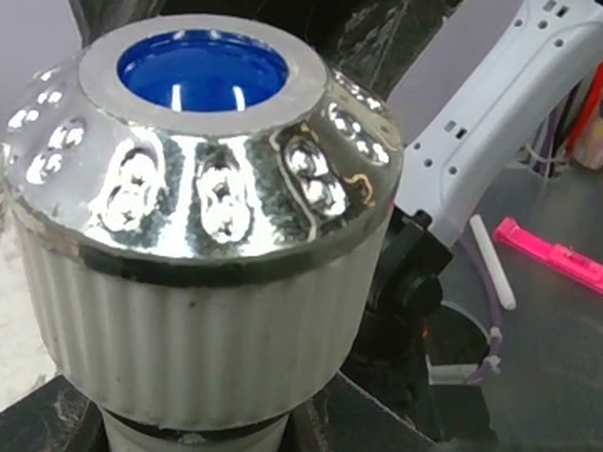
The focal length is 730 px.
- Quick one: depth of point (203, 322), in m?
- 0.059 meters.
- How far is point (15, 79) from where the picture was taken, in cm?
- 76.0 centimeters.
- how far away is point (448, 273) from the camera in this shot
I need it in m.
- 0.703 meters.
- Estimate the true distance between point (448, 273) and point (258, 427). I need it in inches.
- 25.0 inches.
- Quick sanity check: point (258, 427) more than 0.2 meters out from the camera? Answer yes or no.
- No.
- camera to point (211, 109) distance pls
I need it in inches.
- 2.5 inches.
